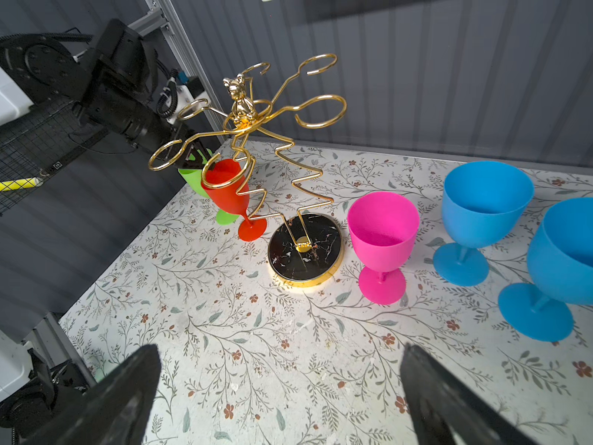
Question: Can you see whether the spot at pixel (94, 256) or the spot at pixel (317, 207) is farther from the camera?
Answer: The spot at pixel (94, 256).

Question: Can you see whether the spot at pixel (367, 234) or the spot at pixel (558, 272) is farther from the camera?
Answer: The spot at pixel (367, 234).

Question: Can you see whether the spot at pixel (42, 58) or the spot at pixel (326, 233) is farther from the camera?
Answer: The spot at pixel (326, 233).

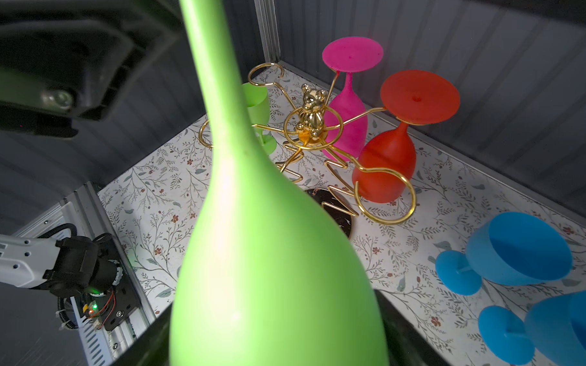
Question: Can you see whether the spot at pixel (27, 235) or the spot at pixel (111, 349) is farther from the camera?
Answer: The spot at pixel (27, 235).

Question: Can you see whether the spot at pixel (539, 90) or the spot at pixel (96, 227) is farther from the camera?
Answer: The spot at pixel (96, 227).

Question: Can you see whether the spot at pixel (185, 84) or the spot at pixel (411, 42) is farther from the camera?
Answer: The spot at pixel (185, 84).

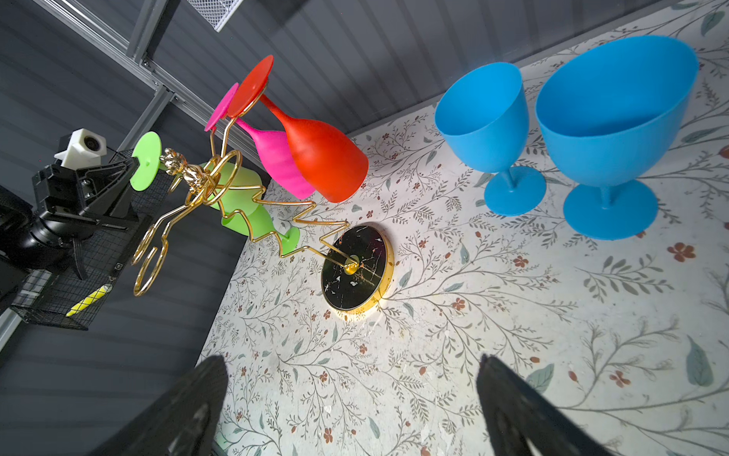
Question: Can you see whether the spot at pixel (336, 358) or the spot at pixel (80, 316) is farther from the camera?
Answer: The spot at pixel (80, 316).

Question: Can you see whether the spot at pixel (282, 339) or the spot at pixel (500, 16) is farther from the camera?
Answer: The spot at pixel (282, 339).

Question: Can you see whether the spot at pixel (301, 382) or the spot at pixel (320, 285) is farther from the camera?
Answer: The spot at pixel (320, 285).

